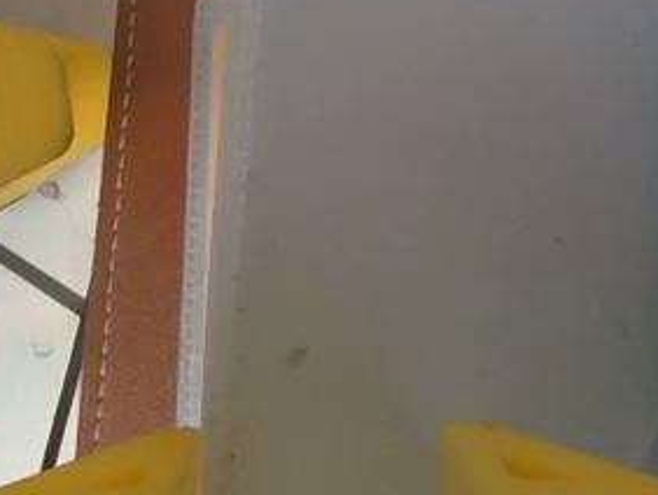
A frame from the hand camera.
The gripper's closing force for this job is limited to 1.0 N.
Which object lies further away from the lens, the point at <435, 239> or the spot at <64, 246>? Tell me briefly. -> The farther one is the spot at <64, 246>.
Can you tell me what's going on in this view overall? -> A close-up looks down on a smooth, greyish, cloudy surface with a brown stitched strip along its left side. Yellow gripper fingers poke in from the bottom, and at the left there is another yellow object above a pale surface crossed by dark lines.
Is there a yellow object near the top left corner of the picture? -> Yes, there is a yellow object in the top left corner.
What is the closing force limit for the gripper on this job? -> The gripper's closing force is limited to 1.0 N.
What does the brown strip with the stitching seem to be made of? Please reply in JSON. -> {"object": "brown stitched strip", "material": "leather or imitation leather"}
